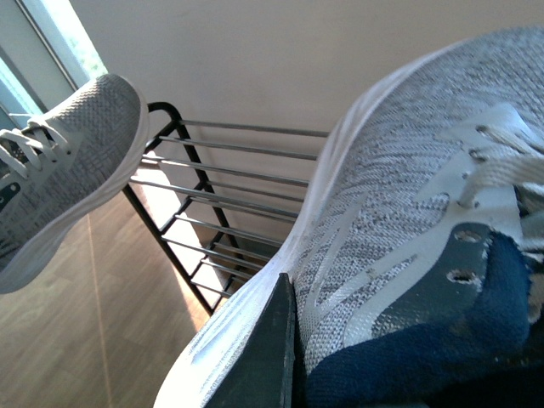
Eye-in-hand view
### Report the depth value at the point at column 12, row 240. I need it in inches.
From the lens, the point at column 12, row 240 is about 11.0in away.

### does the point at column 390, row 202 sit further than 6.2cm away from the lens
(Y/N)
Y

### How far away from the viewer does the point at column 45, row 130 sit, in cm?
The depth of the point at column 45, row 130 is 29.5cm.

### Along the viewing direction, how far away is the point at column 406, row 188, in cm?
The distance from the camera to the point at column 406, row 188 is 9.6cm.

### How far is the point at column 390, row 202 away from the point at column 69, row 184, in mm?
The real-world distance between the point at column 390, row 202 and the point at column 69, row 184 is approximately 302mm.

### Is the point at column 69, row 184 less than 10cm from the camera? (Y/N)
N

